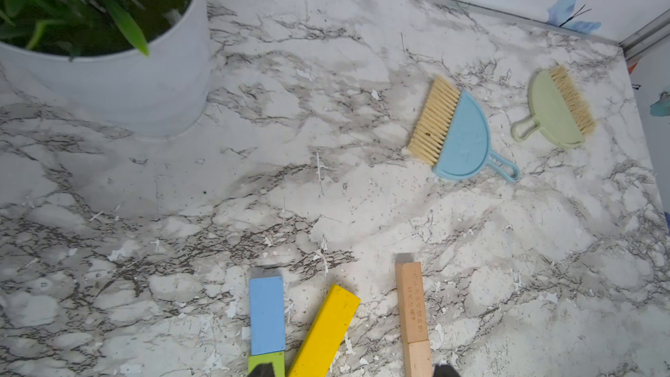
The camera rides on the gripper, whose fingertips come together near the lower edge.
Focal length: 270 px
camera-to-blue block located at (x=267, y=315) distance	234 millimetres
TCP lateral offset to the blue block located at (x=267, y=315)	Left by 73 millimetres
